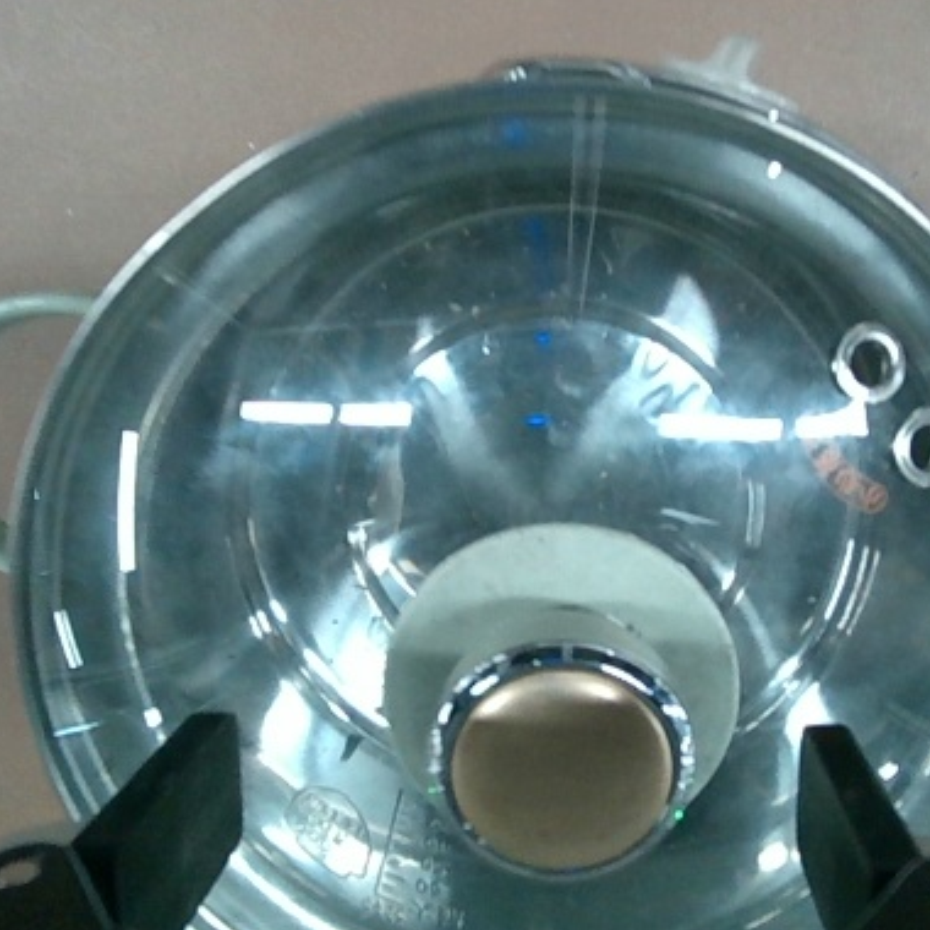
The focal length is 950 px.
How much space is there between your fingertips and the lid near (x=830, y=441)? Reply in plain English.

The Euclidean distance from the gripper fingertips to the lid near (x=830, y=441) is 11 cm.

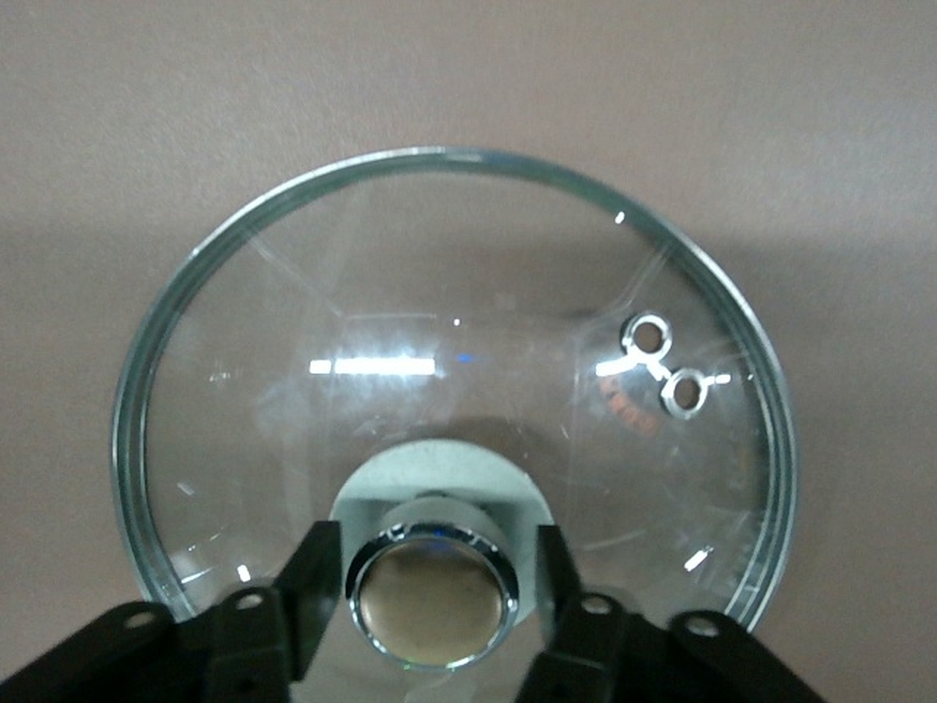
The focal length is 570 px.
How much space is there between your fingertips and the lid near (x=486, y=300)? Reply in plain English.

The Euclidean distance from the gripper fingertips to the lid near (x=486, y=300) is 9 cm.

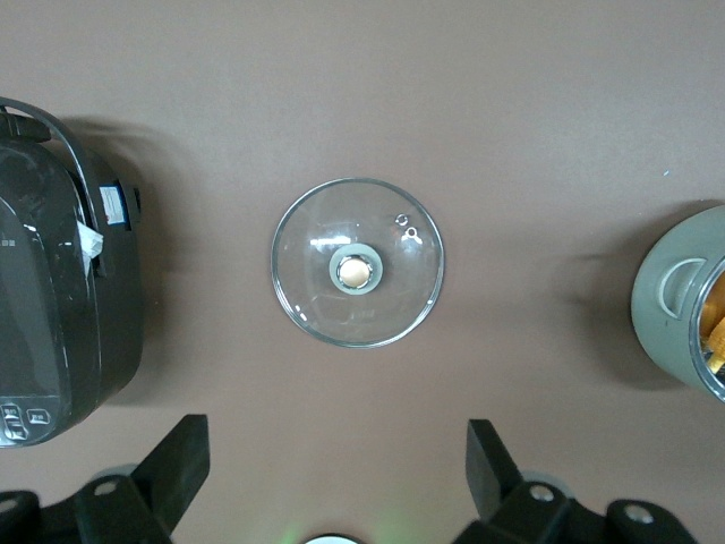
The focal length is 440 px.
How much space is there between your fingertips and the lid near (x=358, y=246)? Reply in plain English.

The Euclidean distance from the gripper fingertips to the lid near (x=358, y=246) is 43 cm.

